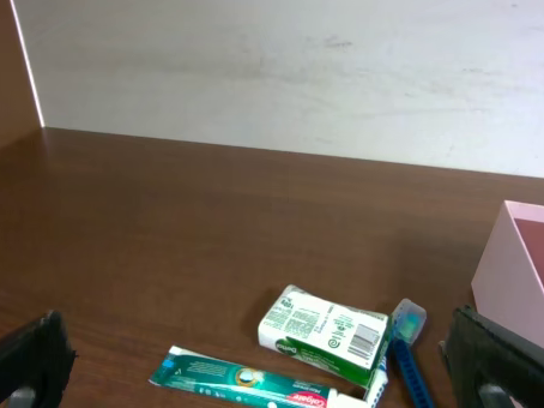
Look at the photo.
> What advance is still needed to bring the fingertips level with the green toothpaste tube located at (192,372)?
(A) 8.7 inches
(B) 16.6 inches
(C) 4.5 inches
(C) 4.5 inches
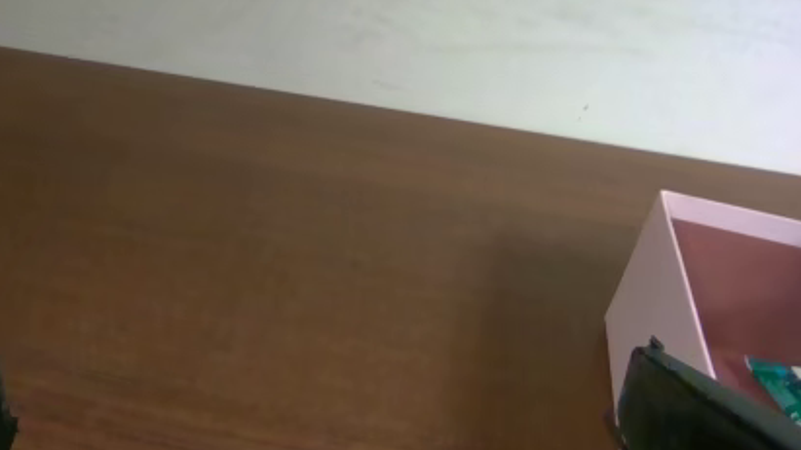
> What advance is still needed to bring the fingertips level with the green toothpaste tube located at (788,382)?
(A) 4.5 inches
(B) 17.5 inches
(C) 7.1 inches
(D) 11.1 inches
(C) 7.1 inches
